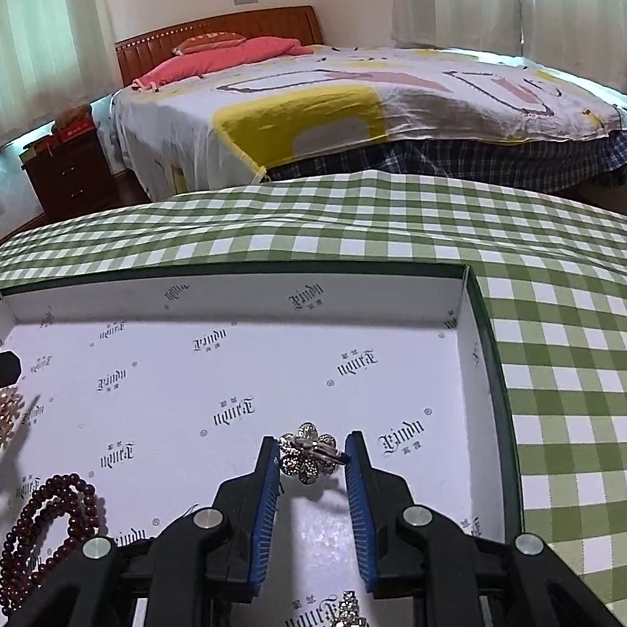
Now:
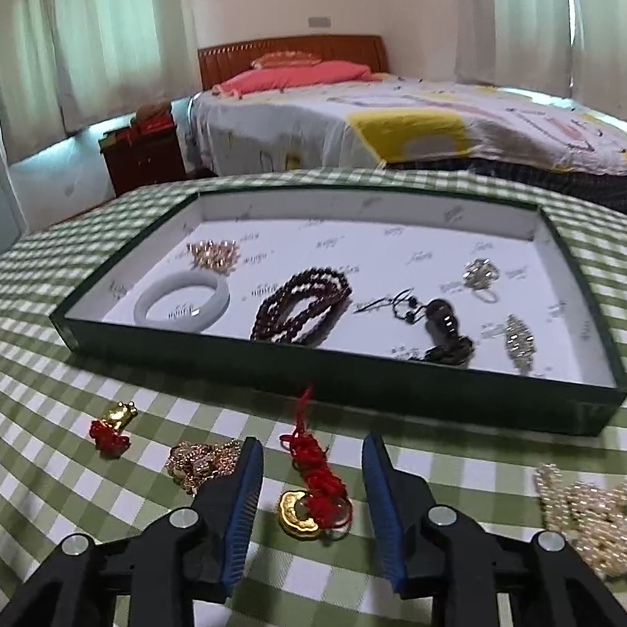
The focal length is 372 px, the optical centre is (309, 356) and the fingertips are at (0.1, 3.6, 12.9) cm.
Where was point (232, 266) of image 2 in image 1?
[10, 430]
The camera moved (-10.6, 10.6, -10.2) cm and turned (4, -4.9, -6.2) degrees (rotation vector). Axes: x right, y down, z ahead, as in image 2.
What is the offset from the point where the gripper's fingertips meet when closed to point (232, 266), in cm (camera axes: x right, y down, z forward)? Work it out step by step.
Same point in image 1: (10, 430)
Lens distortion: too large to triangulate
Depth by eye ~ 28.1 cm
Right of the camera ~ -6.1 cm
Down from the camera ~ -7.1 cm
From the fingertips = (right, down, depth) - fingertips = (-6.1, -7.1, 28.1) - (0.1, 3.6, 12.9) = (-6.2, -10.7, 15.2) cm
Between the fingers? no
